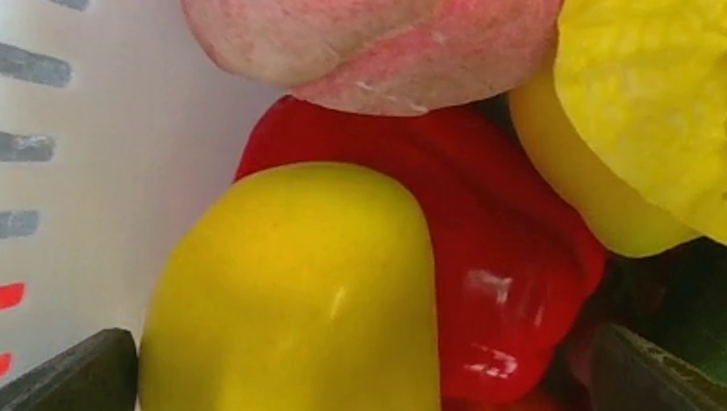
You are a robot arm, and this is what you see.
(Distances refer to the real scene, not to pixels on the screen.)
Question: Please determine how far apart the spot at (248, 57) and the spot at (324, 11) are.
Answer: Approximately 1.9 cm.

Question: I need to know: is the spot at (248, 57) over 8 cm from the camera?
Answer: Yep.

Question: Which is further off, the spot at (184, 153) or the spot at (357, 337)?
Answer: The spot at (184, 153), I'd say.

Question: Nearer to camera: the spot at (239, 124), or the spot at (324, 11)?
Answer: I'd say the spot at (324, 11).

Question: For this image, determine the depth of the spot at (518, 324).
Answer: Estimated at 17.1 cm.

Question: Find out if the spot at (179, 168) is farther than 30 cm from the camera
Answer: Nope.

